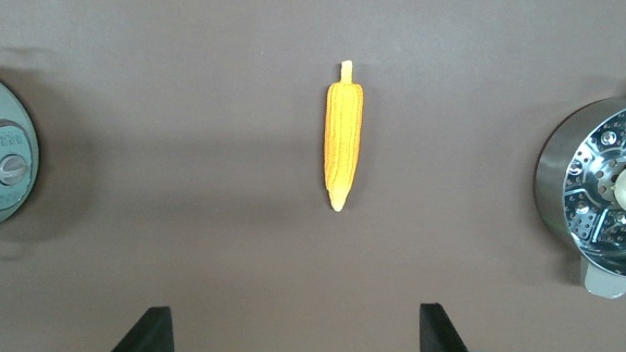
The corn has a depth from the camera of 54.8 cm.
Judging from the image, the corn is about 20.5 cm long.
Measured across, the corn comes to 4.7 cm.
